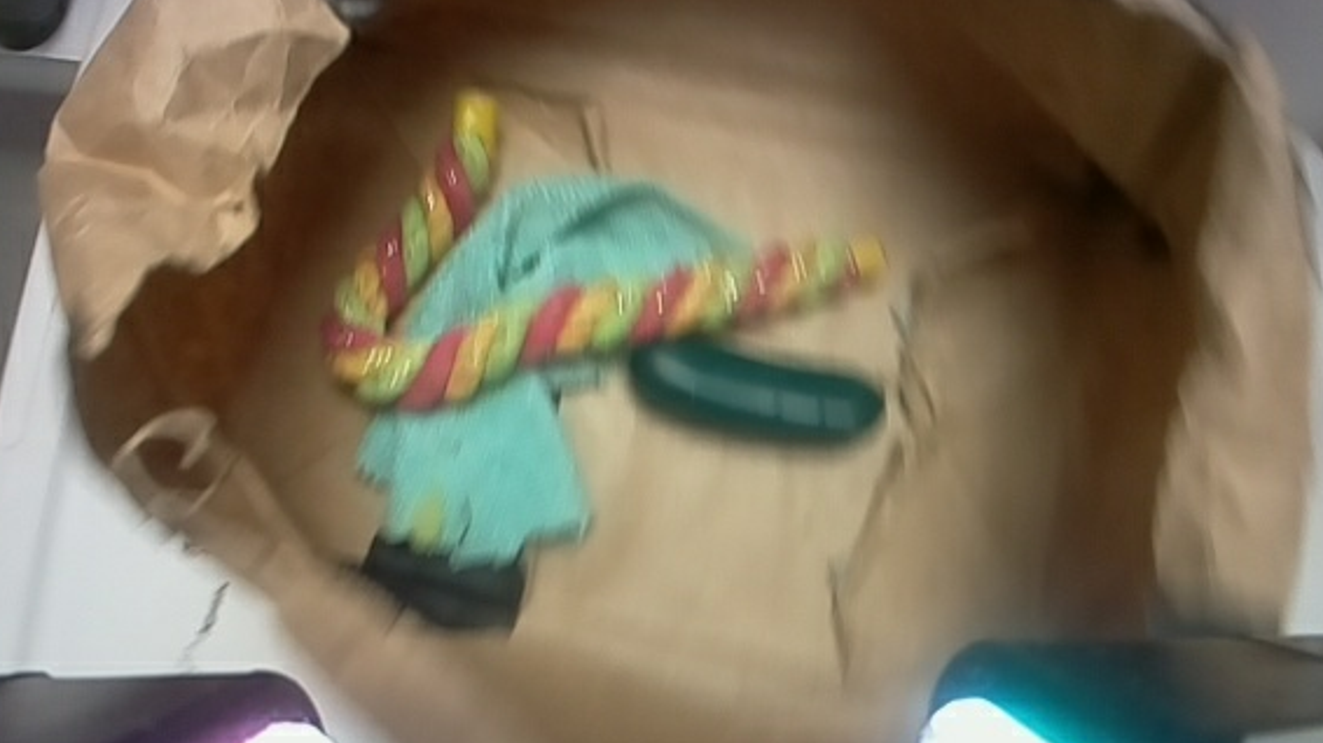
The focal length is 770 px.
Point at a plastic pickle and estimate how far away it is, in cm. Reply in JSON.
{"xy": [760, 398], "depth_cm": 22.7}
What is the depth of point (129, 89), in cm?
13.8
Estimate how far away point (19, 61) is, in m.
0.28
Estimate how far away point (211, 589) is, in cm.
24.3
